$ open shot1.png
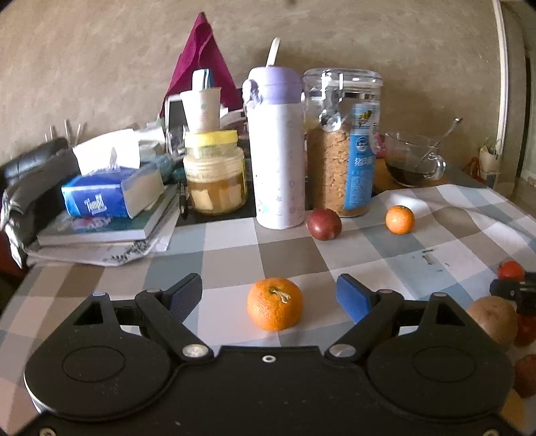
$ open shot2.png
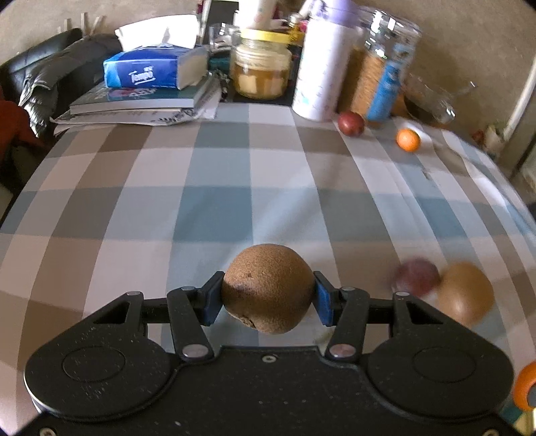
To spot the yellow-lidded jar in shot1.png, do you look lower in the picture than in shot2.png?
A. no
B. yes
B
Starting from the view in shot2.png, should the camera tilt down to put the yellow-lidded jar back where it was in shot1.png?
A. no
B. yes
A
